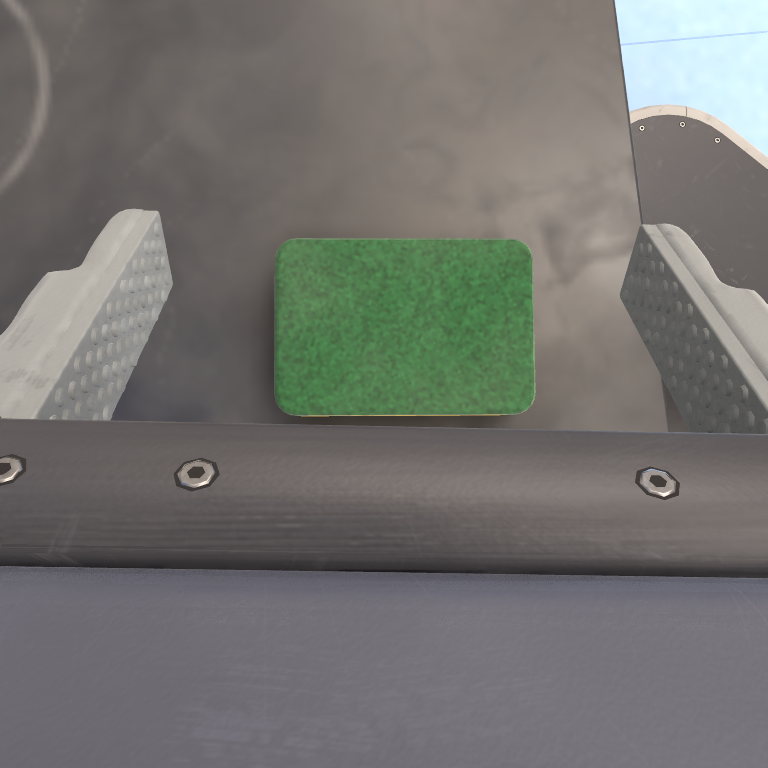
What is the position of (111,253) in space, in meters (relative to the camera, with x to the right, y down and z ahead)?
(-0.055, -0.027, 0.136)

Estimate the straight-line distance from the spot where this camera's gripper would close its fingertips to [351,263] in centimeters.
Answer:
8.4

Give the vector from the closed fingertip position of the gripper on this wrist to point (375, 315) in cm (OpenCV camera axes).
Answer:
(-0.7, 0.6, 8.1)

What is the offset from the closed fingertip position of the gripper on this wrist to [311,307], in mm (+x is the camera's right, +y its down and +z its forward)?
(-30, 4, 80)

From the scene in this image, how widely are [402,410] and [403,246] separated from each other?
0.196 feet

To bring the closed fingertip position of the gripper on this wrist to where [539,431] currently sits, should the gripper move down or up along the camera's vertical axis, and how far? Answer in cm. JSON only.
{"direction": "down", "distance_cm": 3.7}

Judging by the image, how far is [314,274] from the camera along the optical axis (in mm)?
242

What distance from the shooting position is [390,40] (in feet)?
0.92

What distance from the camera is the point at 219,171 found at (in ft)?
0.90

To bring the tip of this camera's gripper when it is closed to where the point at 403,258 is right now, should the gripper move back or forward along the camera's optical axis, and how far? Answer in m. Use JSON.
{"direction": "forward", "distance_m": 0.082}

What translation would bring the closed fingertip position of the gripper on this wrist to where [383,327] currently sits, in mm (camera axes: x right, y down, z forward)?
(-4, 11, 81)

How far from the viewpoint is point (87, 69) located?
0.28 meters

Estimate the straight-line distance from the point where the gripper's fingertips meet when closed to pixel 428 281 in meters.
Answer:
0.08

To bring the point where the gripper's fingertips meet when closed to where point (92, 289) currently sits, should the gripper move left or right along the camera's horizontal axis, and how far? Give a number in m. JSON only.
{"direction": "left", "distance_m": 0.059}

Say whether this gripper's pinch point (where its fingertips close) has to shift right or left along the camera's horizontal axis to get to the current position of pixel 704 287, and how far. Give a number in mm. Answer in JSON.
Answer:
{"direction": "right", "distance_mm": 60}

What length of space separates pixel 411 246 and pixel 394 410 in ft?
0.20

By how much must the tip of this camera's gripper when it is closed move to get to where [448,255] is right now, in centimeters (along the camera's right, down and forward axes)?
(2.0, -1.6, 8.3)

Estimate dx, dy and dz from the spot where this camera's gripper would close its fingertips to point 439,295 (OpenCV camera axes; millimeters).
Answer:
(16, -1, 82)

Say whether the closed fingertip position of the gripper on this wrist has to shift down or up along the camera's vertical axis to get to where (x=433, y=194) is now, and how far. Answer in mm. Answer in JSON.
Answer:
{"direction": "up", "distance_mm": 48}

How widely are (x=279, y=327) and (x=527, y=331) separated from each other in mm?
90
